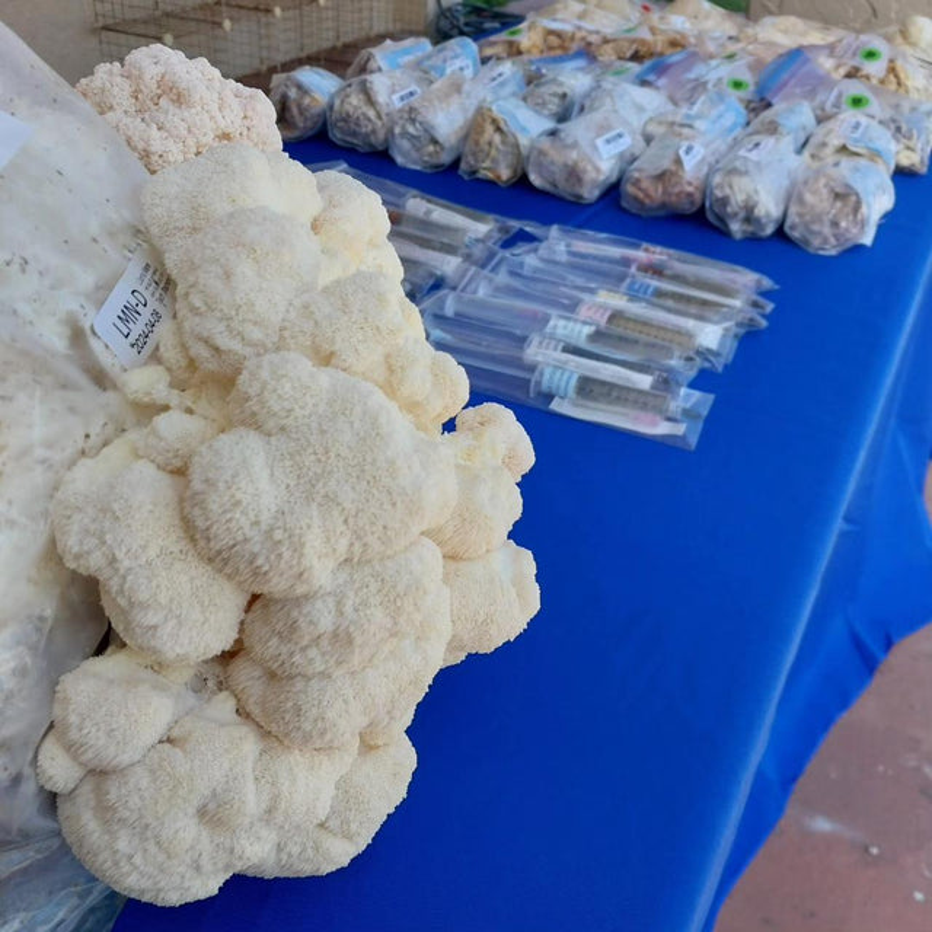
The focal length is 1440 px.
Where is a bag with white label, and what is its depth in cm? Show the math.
Position in the image: (447, 115)
Edges: (393, 158), (513, 63)
Apparent size = √((513 − 393)² + (158 − 63)²) = 153 px
Physical size ≈ 13.3 cm
Distance from the camera = focal length × physical size ÷ apparent size = 1440 × 13.3 ÷ 153 = 125.2 cm
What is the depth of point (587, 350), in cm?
95.5
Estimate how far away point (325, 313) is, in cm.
60.8
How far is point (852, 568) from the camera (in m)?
0.99
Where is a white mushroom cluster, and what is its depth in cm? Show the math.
Position in the image: (273, 545)
Edges: (208, 894), (331, 172)
Apparent size = √((331 − 208)² + (894 − 172)²) = 732 px
Physical size ≈ 30.3 cm
Distance from the camera = focal length × physical size ÷ apparent size = 1440 × 30.3 ÷ 732 = 59.6 cm
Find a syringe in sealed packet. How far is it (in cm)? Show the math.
Position in the image: (571, 382)
Edges: (428, 335), (702, 423)
Apparent size = √((702 − 428)² + (423 − 335)²) = 288 px
Physical size ≈ 18.6 cm
Distance from the camera = focal length × physical size ÷ apparent size = 1440 × 18.6 ÷ 288 = 93.0 cm
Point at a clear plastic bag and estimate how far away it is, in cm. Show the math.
Position in the image: (584, 155)
Edges: (530, 181), (635, 130)
Apparent size = √((635 − 530)² + (181 − 130)²) = 117 px
Physical size ≈ 9.8 cm
Distance from the camera = focal length × physical size ÷ apparent size = 1440 × 9.8 ÷ 117 = 120.6 cm
